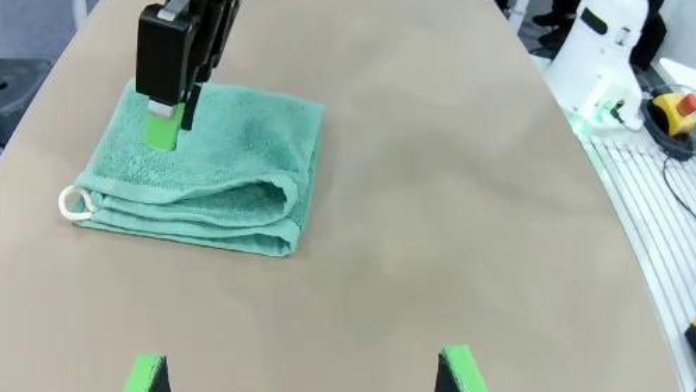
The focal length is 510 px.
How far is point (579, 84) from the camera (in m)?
0.759
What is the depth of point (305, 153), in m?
0.429
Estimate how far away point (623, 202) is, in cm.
68.3
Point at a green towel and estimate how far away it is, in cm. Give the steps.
Location: (234, 189)
Opposite edges: (97, 147), (313, 180)
Size in the image = √((313 − 97)² + (180 − 147)²) = 219 px
Real size ≈ 18.2 cm
Distance = focal length × real size ÷ size in the image = 510 × 18.2 ÷ 219 = 42.4 cm
